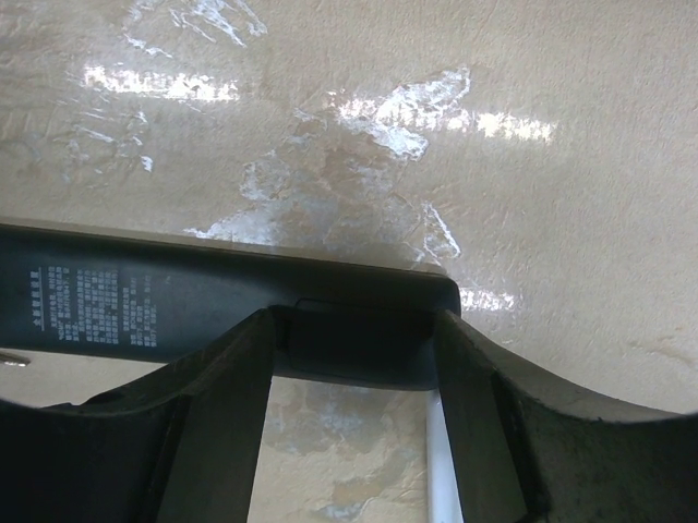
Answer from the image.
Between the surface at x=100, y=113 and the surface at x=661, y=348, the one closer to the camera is the surface at x=100, y=113.
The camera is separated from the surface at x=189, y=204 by 16.0 centimeters.
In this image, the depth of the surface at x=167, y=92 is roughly 14.9 centimeters.
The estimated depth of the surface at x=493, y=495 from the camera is 8.3 centimeters.
